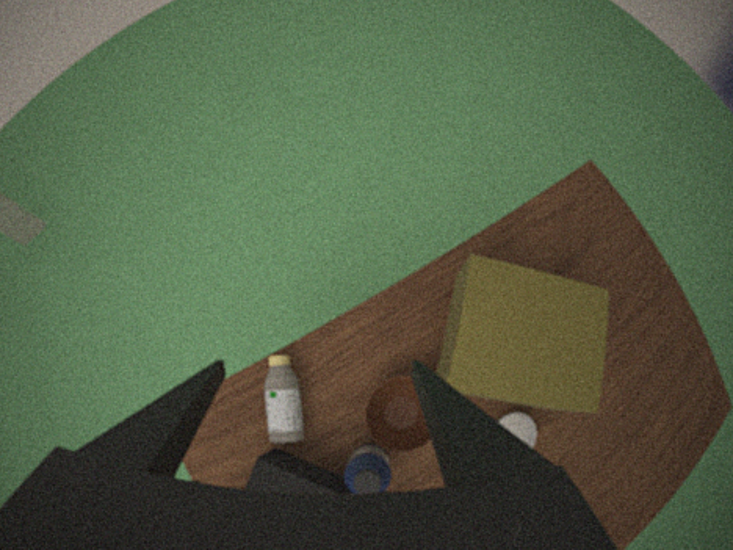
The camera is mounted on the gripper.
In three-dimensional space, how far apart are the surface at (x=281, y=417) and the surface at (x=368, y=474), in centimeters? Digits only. 15
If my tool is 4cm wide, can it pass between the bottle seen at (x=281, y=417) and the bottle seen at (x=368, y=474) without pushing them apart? yes
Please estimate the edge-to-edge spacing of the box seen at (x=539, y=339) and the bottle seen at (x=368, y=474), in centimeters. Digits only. 11
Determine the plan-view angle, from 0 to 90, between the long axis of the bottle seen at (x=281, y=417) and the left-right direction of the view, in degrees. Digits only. 82
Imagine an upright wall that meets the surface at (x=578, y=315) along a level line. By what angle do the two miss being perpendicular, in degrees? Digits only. 0
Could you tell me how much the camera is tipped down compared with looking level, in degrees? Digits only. 71
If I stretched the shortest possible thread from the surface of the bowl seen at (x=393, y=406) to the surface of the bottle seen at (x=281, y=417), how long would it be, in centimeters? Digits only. 9
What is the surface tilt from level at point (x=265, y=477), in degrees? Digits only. 0
